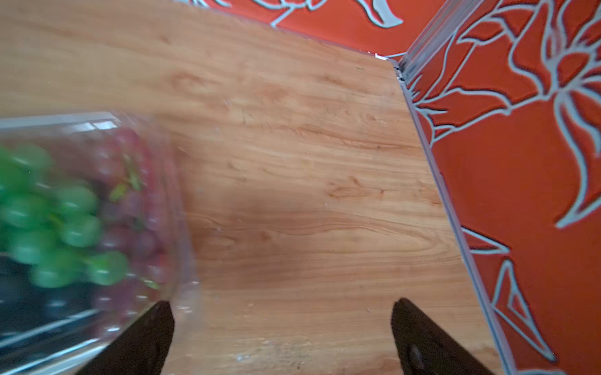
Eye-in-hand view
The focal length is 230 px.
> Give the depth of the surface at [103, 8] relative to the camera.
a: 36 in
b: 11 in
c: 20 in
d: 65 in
b
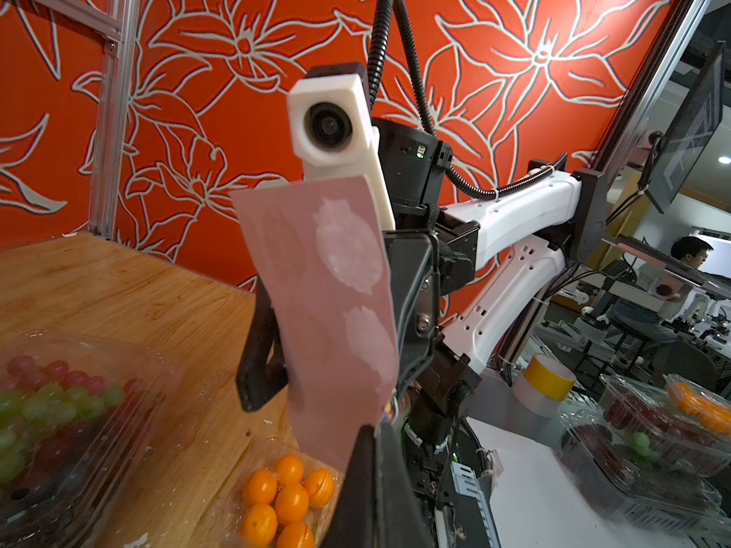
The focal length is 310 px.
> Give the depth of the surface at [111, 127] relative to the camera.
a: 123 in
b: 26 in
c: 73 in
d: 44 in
b
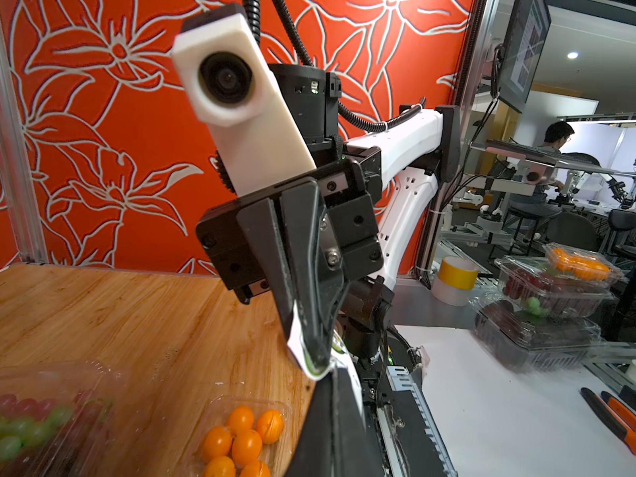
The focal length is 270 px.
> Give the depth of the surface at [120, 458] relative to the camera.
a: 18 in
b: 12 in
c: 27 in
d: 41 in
b
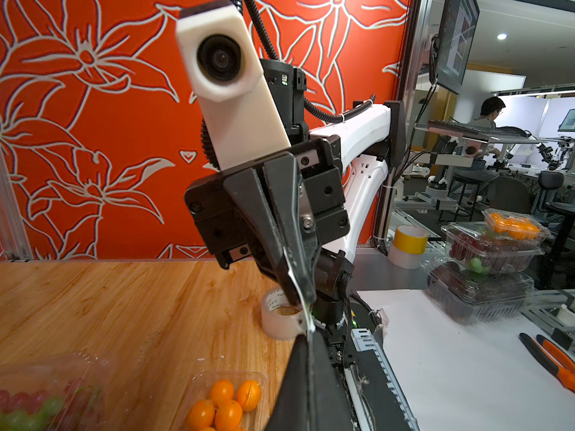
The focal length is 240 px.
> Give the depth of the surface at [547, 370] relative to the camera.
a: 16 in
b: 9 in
a
